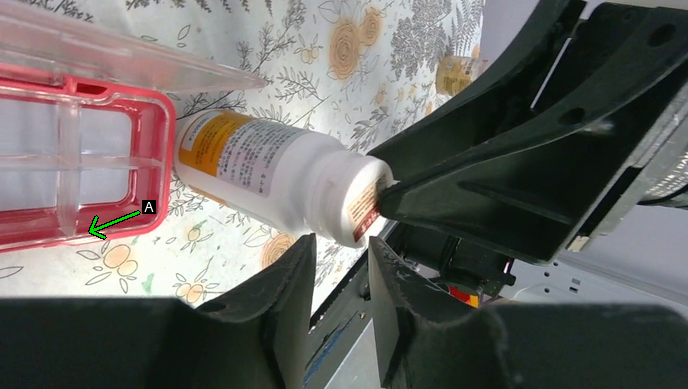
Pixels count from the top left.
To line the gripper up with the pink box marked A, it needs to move 105mm to the left.
